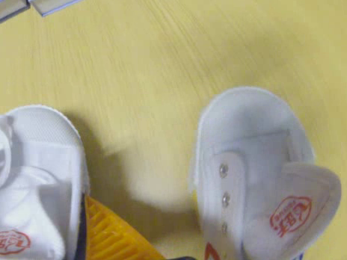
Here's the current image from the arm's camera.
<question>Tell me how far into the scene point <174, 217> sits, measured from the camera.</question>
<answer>roughly 18.4cm</answer>
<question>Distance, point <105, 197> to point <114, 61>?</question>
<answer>roughly 14.4cm</answer>
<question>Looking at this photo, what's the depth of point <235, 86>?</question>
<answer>roughly 21.3cm</answer>
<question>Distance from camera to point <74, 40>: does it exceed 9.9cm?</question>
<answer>yes</answer>
